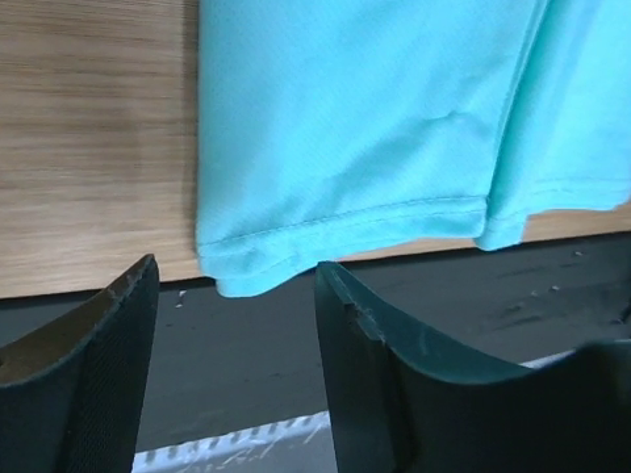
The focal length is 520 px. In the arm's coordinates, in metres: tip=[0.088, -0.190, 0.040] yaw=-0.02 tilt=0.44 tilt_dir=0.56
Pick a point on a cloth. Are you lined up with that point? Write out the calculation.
Cloth: pixel (435, 63)
Going straight down, the gripper lands at: (210, 218)
Gap right in the picture ≈ 0.080 m
Gap up in the picture ≈ 0.041 m
Picture right, in the arm's axes = (cos(yaw), sin(yaw)) = (cos(-0.02), sin(-0.02)) = (1.000, -0.020)
Picture up, in the arm's axes = (-sin(yaw), cos(yaw)) = (0.020, 1.000)
Move = gap right × picture right + gap up × picture up = 0.080 × (1.000, -0.020) + 0.041 × (0.020, 1.000) = (0.081, 0.039) m
Goal = tip + move = (0.088, -0.190) + (0.081, 0.039) = (0.169, -0.151) m
Length of the move = √(0.081² + 0.039²) = 0.090 m
Lined up (within 0.02 m)? 0.090 ≥ 0.02, so no
